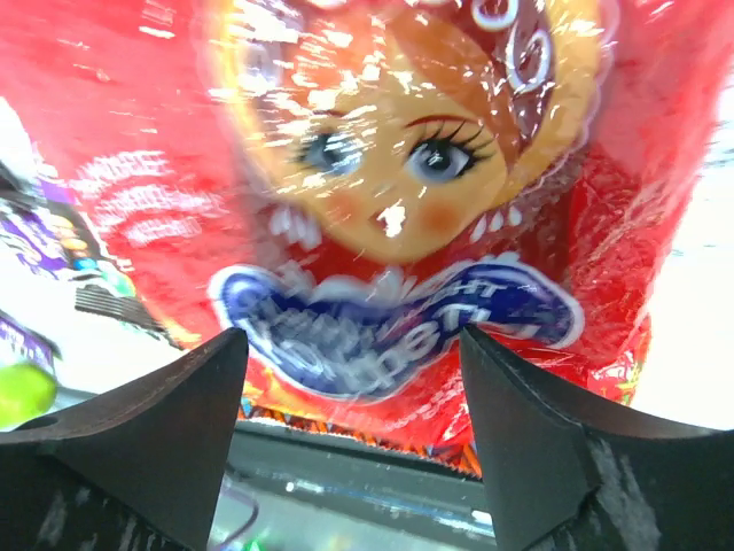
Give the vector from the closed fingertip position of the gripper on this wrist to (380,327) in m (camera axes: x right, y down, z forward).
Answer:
(0.009, -0.005, -0.014)

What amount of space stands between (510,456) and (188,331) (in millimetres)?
130

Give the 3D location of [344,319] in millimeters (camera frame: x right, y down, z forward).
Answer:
(-8, 12, 135)

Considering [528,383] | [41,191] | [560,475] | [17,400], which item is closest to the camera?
[560,475]

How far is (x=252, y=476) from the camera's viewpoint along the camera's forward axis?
49.9cm

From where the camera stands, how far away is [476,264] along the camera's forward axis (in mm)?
116

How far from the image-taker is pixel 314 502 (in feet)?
1.518

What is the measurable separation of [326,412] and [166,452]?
9.5 cm

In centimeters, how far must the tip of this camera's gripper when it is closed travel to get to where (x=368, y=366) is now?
1.1

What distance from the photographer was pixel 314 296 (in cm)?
13.2

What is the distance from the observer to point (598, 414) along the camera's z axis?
7.4cm

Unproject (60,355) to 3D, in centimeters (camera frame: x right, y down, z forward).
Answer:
(-33.1, 8.3, 47.6)

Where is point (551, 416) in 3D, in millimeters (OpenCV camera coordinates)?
(31, 23, 76)

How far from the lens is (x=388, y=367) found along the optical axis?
0.148 m

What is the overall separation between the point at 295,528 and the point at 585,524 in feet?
1.875

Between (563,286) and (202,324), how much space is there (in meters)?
0.124

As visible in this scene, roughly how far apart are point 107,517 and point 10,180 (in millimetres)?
270

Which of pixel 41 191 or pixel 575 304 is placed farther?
pixel 41 191

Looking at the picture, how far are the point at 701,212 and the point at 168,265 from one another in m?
0.159

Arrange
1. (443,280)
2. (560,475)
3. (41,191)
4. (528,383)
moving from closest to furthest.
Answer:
(560,475) → (528,383) → (443,280) → (41,191)

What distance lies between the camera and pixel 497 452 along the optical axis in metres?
0.106

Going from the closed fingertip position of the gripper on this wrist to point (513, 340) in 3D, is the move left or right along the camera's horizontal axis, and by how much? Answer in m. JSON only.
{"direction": "right", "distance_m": 0.049}

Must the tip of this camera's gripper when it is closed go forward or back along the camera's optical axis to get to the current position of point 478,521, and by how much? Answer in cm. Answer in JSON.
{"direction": "forward", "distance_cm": 18.3}

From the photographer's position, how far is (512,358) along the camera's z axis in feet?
0.357

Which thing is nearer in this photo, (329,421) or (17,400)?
(329,421)

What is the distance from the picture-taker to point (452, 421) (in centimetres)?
17.1

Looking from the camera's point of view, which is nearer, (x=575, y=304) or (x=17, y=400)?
(x=575, y=304)
